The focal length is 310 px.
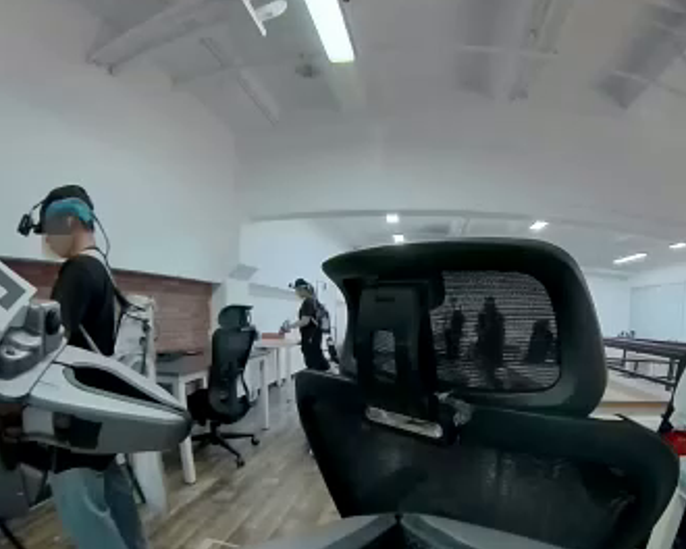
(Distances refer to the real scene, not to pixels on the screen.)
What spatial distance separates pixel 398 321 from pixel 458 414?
10.3 centimetres

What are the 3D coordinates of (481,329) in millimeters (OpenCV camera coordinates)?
(126, 47, 266)

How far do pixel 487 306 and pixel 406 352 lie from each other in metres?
0.088

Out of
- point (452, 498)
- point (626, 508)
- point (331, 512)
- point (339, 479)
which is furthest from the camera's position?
point (331, 512)

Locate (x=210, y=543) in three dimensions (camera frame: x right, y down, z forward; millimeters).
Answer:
(-775, 1341, 1221)

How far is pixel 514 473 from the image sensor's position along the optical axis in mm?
227

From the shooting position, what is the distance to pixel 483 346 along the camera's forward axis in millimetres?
265

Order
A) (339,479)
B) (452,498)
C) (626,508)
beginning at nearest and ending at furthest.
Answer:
1. (626,508)
2. (452,498)
3. (339,479)

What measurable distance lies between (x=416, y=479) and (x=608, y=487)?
0.691 feet

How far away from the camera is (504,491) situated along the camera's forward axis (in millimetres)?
235

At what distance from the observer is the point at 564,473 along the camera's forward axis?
0.651 ft

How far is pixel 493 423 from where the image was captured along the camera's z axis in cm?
23.4

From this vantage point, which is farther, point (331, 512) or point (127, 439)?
point (331, 512)

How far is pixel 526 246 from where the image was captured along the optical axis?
22.3cm

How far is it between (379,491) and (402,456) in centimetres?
9.3

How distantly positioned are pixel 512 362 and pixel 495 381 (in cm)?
2.4

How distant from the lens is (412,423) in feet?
0.858

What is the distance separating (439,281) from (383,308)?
5.7 cm

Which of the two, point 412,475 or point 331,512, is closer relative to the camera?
point 412,475

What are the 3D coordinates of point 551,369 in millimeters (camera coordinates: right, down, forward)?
(191, 79, 238)

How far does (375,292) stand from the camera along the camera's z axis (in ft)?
0.924

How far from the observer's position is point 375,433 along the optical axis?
0.334 m

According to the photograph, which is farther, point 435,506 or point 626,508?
point 435,506
